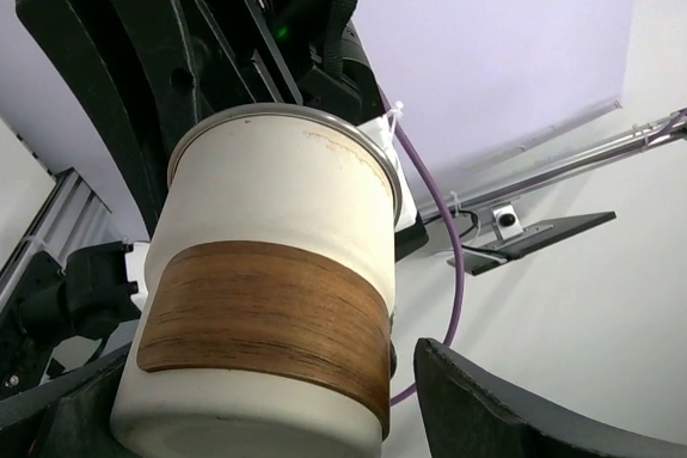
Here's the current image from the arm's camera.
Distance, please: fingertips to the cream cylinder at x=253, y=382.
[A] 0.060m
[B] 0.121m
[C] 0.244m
[A] 0.060m
